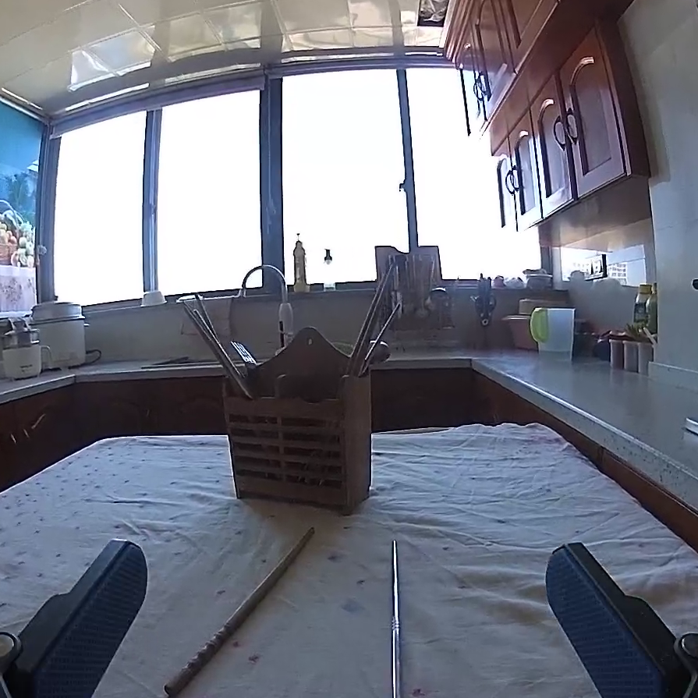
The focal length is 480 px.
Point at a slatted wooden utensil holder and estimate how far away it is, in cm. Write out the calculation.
Pixel: (295, 448)
Endpoints: (297, 334), (297, 502)
Apparent size = 502 - 334 = 168 px
Physical size ≈ 19.0 cm
Distance from the camera = focal length * physical size / apparent size = 480 * 19.0 / 168 = 54.3 cm
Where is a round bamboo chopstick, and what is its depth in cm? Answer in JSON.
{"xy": [244, 611], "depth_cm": 30.5}
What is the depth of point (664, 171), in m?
0.754
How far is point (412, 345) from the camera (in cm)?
189.7
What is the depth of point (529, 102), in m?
1.317
